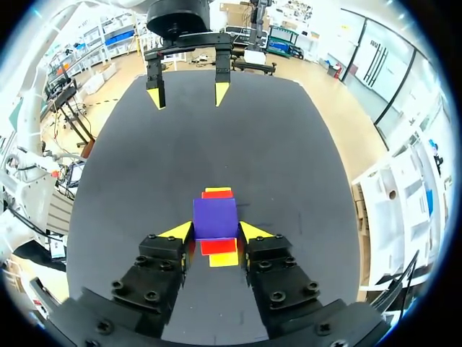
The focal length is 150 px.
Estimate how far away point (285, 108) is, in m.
0.404
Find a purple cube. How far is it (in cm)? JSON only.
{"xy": [215, 220], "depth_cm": 9.6}
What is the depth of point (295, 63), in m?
2.622
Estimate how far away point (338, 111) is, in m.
1.791
